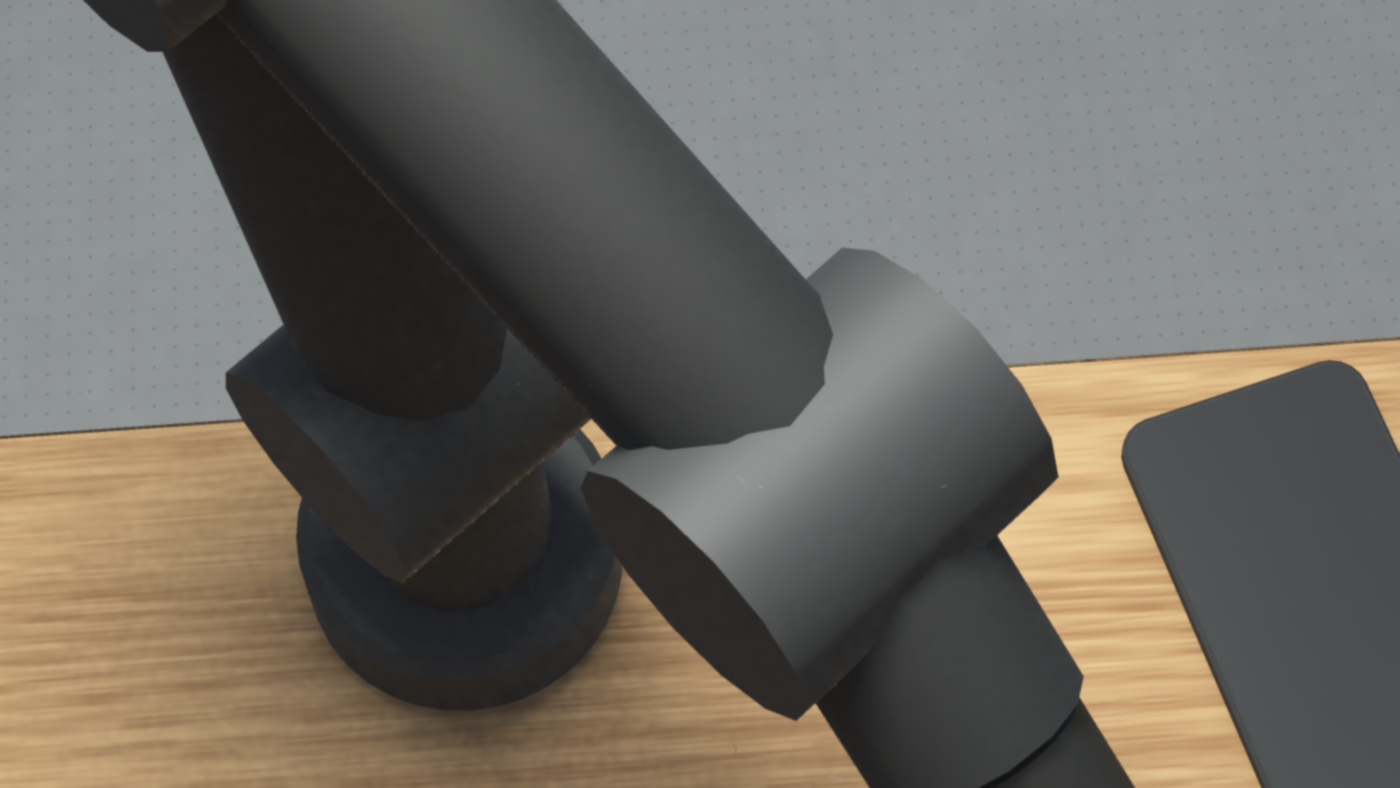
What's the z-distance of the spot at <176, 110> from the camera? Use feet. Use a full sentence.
Along the camera's viewing axis, the spot at <176, 110> is 6 ft out.
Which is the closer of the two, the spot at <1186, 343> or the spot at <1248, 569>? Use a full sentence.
For the spot at <1186, 343> versus the spot at <1248, 569>, closer to the camera is the spot at <1248, 569>.
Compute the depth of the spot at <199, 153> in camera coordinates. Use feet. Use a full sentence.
The camera is separated from the spot at <199, 153> by 6 ft.
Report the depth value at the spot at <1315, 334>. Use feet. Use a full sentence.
The scene depth at the spot at <1315, 334> is 6 ft.
